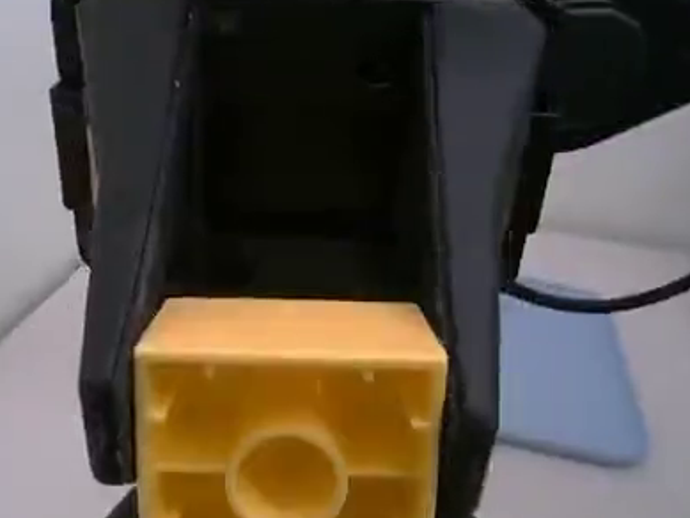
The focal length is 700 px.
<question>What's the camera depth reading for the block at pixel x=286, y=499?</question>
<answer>75 millimeters</answer>
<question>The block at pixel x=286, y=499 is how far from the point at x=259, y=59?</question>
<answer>81 millimeters</answer>
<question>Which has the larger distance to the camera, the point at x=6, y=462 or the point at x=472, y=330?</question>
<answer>The point at x=6, y=462</answer>
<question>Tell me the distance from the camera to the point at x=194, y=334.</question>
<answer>73 millimeters</answer>
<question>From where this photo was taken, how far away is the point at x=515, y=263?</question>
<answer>165 millimeters</answer>
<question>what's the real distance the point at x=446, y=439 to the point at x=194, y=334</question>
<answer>29 millimeters</answer>
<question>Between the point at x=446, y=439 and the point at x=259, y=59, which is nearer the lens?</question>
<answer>The point at x=446, y=439</answer>
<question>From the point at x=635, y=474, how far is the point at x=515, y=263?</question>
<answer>453 millimeters</answer>
